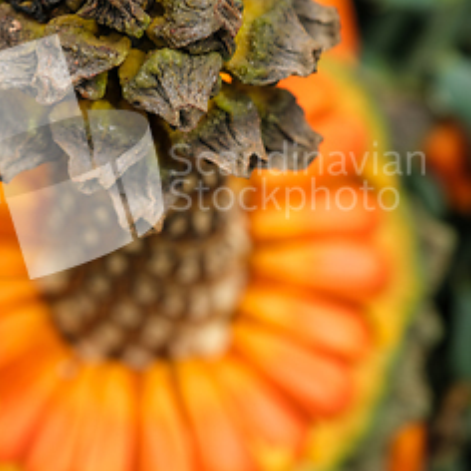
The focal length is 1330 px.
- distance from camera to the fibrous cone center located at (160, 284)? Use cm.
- 44.9 centimetres
